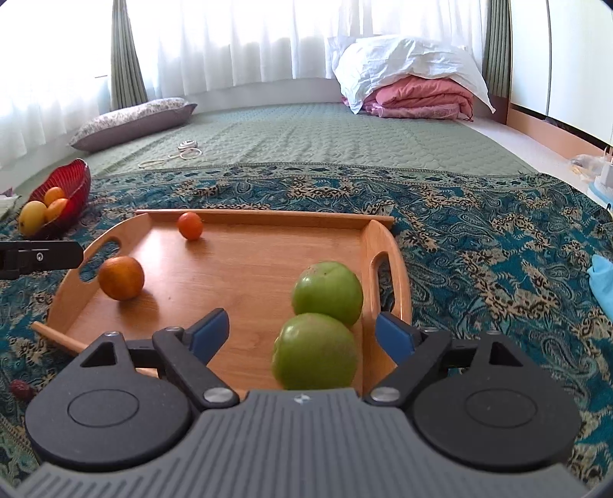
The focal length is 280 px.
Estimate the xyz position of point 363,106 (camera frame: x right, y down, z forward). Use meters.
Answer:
(0.278, -0.629, 1.182)

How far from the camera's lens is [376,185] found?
1.541 feet

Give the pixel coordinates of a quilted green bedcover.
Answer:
[326,134]

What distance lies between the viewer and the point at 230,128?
1016 mm

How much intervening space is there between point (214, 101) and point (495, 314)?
172.8cm

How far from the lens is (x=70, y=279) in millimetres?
248

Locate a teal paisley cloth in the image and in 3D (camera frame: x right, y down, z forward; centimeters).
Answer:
[479, 238], at (23.2, -0.8, 32.5)

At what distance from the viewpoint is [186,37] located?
1.255m

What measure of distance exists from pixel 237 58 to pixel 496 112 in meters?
1.490

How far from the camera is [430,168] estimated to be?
0.566 m

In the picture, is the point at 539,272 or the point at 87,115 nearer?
the point at 539,272

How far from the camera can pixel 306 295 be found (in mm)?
211

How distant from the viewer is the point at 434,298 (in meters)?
0.255

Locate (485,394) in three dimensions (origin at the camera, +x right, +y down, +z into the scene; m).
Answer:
(0.042, 0.035, 0.049)

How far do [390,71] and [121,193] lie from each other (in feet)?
3.695

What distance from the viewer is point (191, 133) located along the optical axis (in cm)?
100.6

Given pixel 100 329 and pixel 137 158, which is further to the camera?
pixel 137 158

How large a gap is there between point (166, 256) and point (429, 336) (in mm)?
318

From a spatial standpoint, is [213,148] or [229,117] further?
[229,117]
